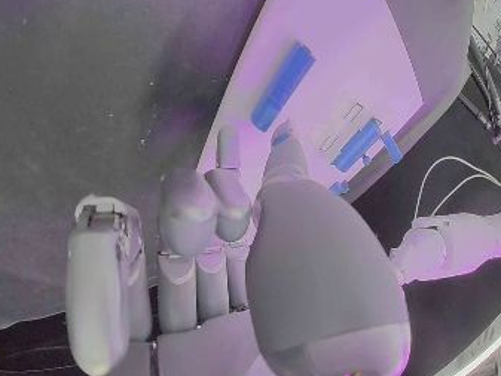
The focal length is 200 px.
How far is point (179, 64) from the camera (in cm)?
8.8
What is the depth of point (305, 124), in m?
0.169
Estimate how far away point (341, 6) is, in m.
0.095
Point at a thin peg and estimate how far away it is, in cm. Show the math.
Pixel: (283, 85)
Endpoints: (256, 125), (307, 48)
Apparent span = √((307 - 256)² + (125 - 48)²) = 92 px
Actual span ≈ 5.1 cm
Depth = focal length · actual span / apparent span = 200 · 5.1 / 92 = 11.1 cm
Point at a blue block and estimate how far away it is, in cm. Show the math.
Pixel: (357, 144)
Endpoints: (339, 168), (378, 123)
Apparent span = √((378 - 339)² + (168 - 123)²) = 60 px
Actual span ≈ 6.0 cm
Depth = focal length · actual span / apparent span = 200 · 6.0 / 60 = 20.0 cm
